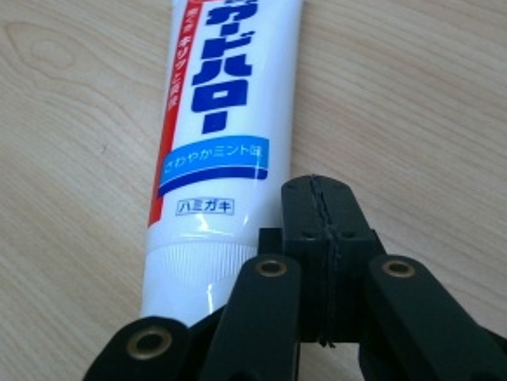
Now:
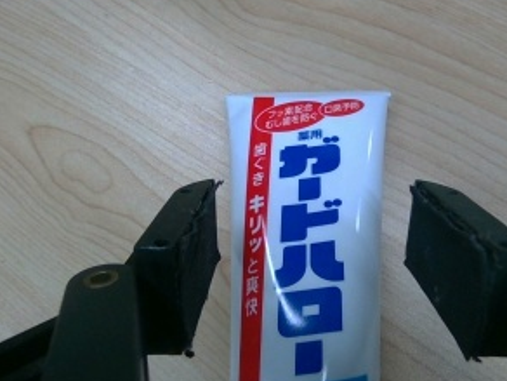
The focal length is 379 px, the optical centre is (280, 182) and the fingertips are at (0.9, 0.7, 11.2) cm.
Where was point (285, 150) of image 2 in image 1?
[213, 10]
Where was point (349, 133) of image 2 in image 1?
out of view
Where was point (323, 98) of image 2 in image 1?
out of view
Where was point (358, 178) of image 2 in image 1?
[272, 18]
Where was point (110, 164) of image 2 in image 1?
[74, 48]
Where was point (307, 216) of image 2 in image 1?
[225, 43]
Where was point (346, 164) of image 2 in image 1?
[262, 12]
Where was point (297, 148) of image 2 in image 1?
[223, 8]
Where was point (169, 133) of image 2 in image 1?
[128, 25]
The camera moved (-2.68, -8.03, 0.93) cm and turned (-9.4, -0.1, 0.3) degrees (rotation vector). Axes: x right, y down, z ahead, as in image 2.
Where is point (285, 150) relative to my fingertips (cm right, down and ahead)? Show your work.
In image 1: (213, 10)
Lens distortion: small
Corrected for the turn = (213, 10) rotated by (9.4, 0.1, -0.3) degrees = (206, -71)
Shift in y = -71 − 150 = -221 px
Pixels from centre = -71 − 182 = -253 px
Depth = (focal length × move down − pixels from centre × move ahead) / shift = (379 × (-8.03) − (-253) × 0.93) / (-221) = (-3043.37 − (-235.29)) / (-221) = -2808.08 / (-221) = 12.7 cm
Right of the camera = (x − centre x) × depth / focal length = (285 − 280) × 12.7 / 379 = 0.2 cm
Down from the camera = (y − centre y) × depth / focal length = (150 − 182) × 12.7 / 379 = -1.1 cm
Offset = (right, down, depth) − fingertips = (0.2, -1.1, 12.7) − (0.9, 0.7, 11.2) = (-0.7, -1.8, 1.5) cm
Would closing now pinch that exact spot? no
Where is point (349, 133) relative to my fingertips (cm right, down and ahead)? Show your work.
In image 1: out of view, so can't triangulate
Estimated depth ≈ 12.6 cm
Right of the camera = (x − centre x) × depth / focal length = (349 − 280) × 12.6 / 379 = 2.3 cm
Down from the camera = (y − centre y) × depth / focal length = (133 − 182) × 12.6 / 379 = -1.6 cm
Offset = (right, down, depth) − fingertips = (2.3, -1.6, 12.6) − (0.9, 0.7, 11.2) = (1.4, -2.3, 1.4) cm
Would closing now pinch that exact spot? no
